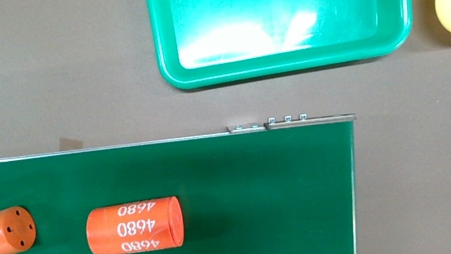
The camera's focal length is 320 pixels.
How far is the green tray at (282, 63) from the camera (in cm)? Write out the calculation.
Physical span ~ 25.6 cm
Edge pixels: (151, 25), (411, 25)
Apparent span = 411 - 151 = 260 px
Depth = focal length * physical span / apparent span = 320 * 25.6 / 260 = 31.5 cm
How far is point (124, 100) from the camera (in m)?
0.36
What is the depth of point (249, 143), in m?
0.29
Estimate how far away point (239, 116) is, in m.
0.36
